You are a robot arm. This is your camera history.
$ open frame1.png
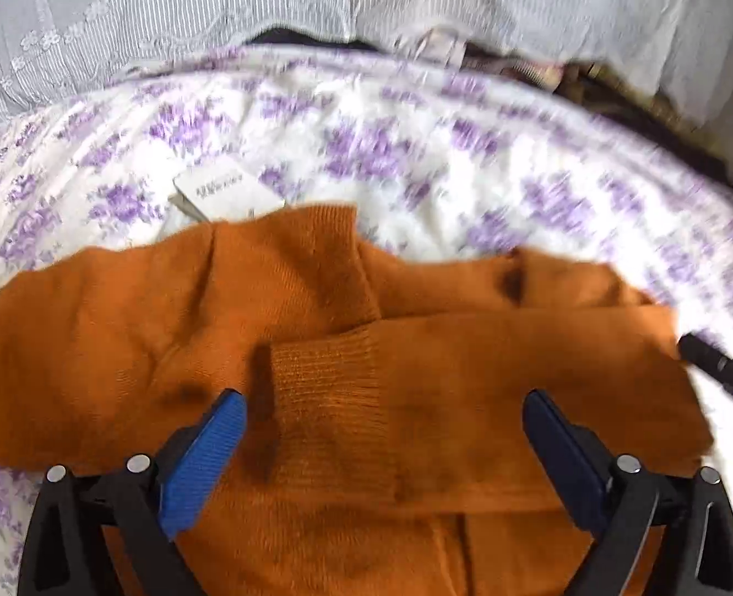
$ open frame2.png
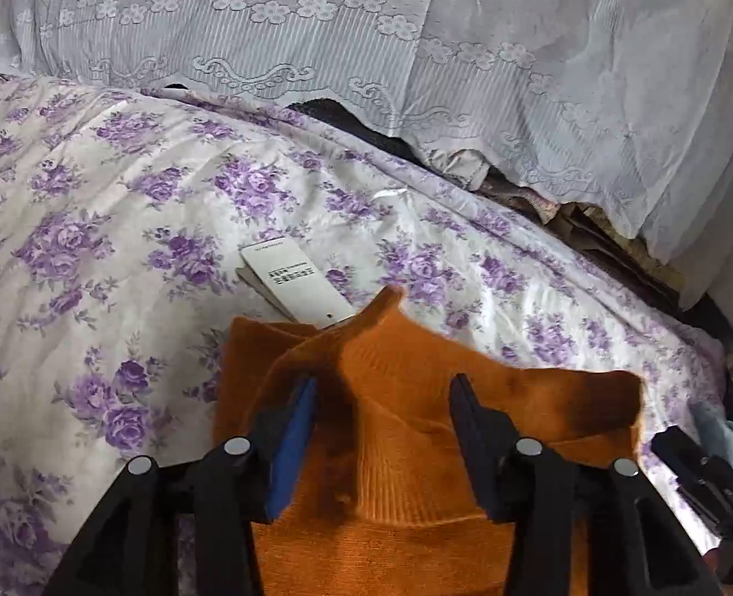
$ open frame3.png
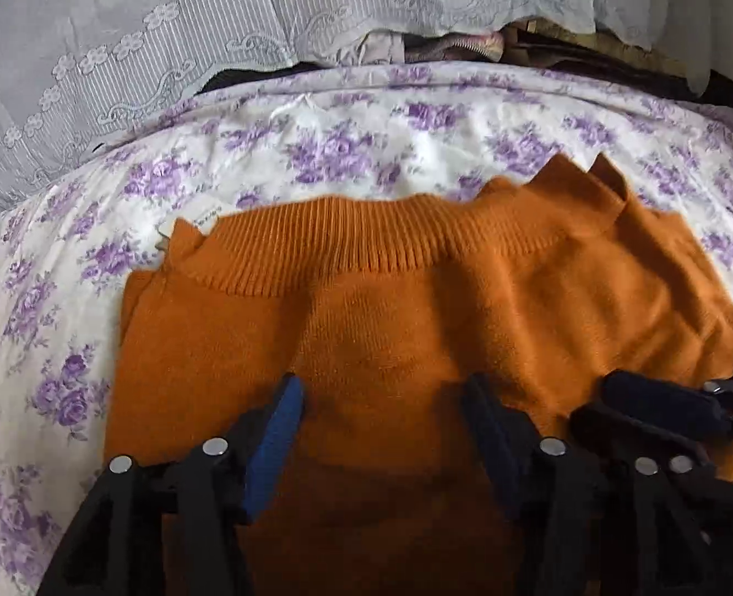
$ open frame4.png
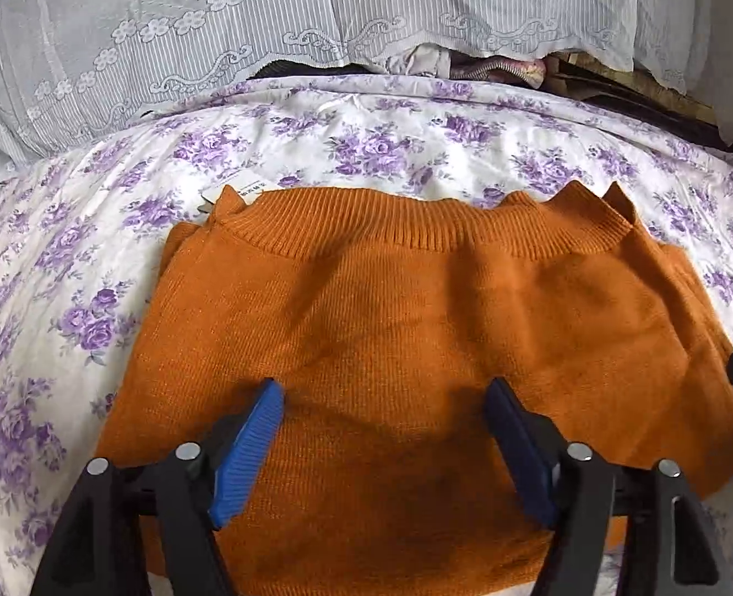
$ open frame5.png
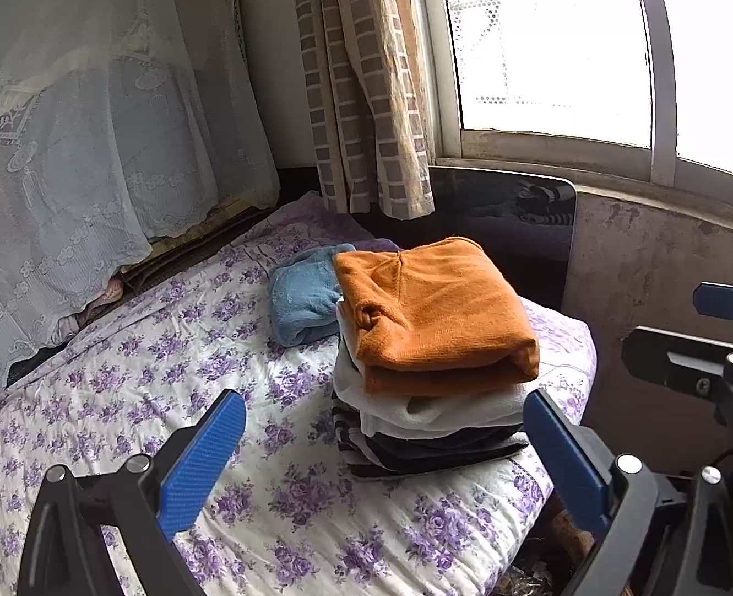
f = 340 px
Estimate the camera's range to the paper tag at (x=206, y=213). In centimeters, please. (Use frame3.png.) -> 21.9
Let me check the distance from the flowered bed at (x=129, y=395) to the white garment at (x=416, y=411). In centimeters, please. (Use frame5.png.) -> 52.6
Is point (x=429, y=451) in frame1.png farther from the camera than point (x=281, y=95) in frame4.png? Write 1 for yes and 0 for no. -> 0
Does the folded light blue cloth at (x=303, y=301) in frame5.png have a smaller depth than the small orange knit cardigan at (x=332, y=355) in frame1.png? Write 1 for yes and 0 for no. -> 0
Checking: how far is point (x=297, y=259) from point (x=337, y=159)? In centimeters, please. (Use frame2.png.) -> 14.6
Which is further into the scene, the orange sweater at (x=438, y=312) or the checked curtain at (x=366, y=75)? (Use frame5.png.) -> checked curtain
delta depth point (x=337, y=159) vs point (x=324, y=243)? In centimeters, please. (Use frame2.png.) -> 6.5
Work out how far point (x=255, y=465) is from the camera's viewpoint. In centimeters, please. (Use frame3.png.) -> 7.3
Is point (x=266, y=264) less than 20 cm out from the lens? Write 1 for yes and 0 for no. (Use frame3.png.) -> 1
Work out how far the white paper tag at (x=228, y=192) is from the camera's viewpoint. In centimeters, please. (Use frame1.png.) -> 20.3
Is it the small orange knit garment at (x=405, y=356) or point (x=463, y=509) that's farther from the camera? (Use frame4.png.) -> small orange knit garment at (x=405, y=356)
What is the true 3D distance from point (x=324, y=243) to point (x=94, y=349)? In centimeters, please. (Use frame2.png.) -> 18.7
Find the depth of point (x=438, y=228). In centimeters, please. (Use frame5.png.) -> 81.0
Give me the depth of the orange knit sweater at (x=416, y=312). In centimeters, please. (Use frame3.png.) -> 12.7
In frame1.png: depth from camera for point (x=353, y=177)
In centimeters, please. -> 22.7
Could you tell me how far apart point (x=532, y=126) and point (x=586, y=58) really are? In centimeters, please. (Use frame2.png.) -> 14.6
